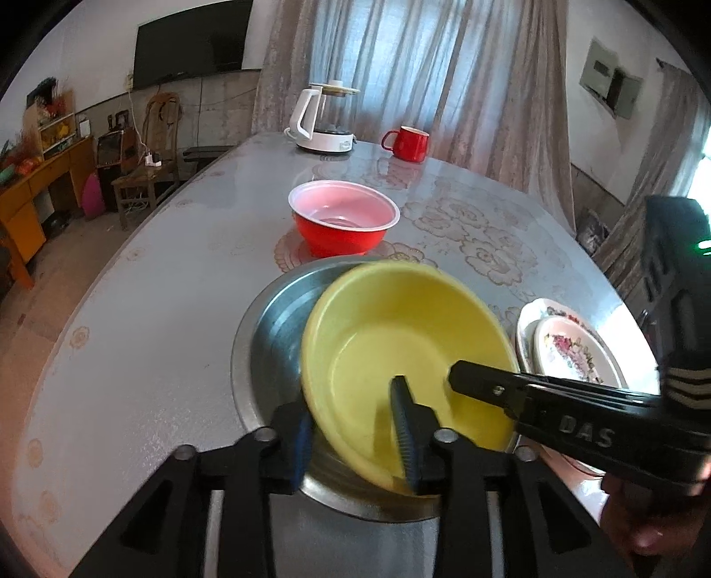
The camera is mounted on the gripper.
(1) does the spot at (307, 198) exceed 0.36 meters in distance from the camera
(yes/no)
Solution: no
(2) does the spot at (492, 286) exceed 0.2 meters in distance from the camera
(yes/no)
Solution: yes
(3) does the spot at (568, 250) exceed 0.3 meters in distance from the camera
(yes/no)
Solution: yes
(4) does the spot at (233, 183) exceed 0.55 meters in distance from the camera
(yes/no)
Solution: no
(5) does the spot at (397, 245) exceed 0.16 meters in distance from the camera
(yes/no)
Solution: yes
